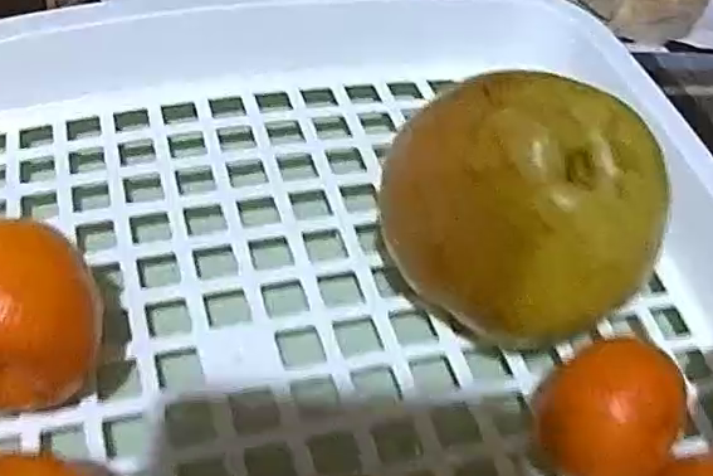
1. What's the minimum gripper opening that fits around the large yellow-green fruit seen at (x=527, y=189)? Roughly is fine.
7 cm.
